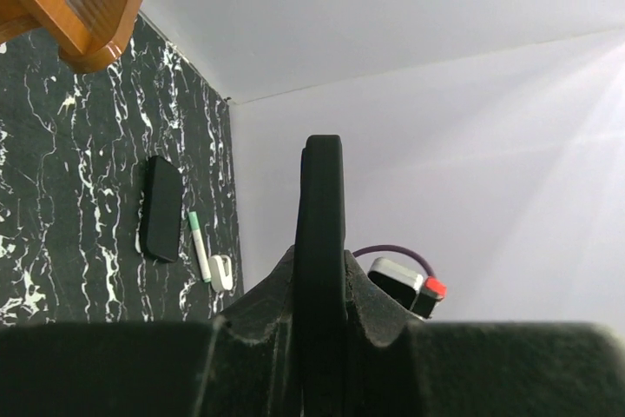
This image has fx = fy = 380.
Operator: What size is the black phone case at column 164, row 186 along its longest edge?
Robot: about 0.151 m
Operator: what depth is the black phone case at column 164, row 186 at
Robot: about 0.554 m
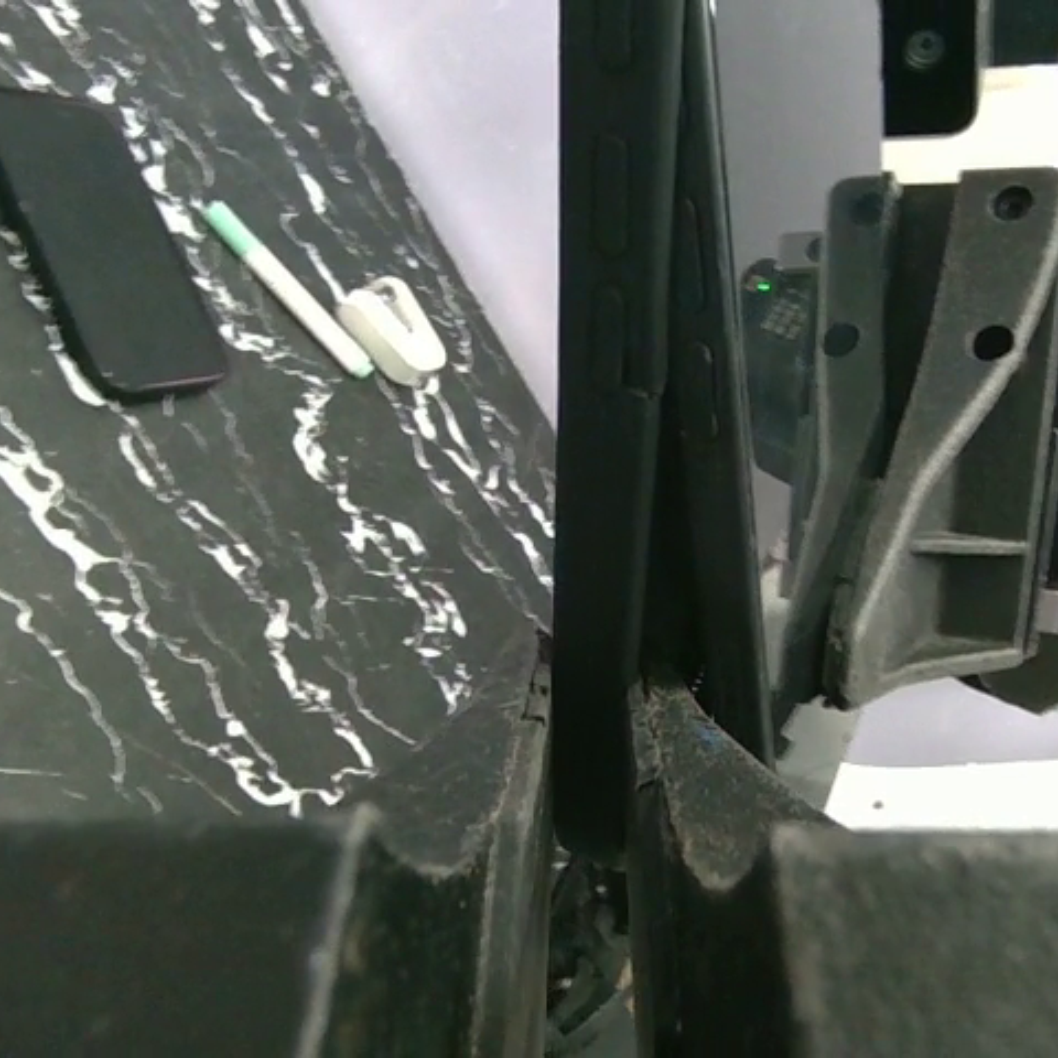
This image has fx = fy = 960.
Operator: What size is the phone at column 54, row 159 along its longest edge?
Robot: about 0.153 m
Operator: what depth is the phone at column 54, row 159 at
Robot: about 0.435 m
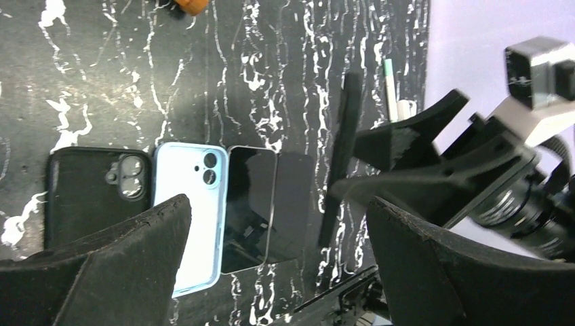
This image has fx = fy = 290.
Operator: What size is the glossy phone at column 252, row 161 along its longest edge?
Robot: about 0.147 m
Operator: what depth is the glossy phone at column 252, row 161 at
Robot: about 0.343 m
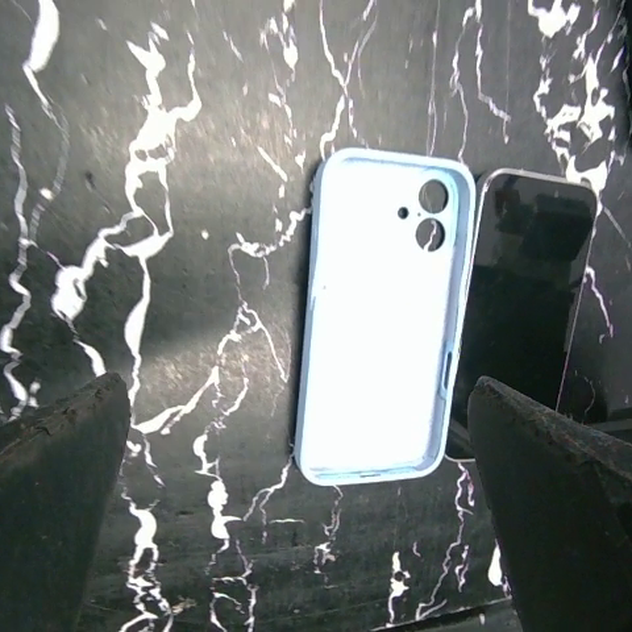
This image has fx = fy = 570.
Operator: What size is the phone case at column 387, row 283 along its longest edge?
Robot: about 0.153 m
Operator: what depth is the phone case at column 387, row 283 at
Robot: about 0.262 m
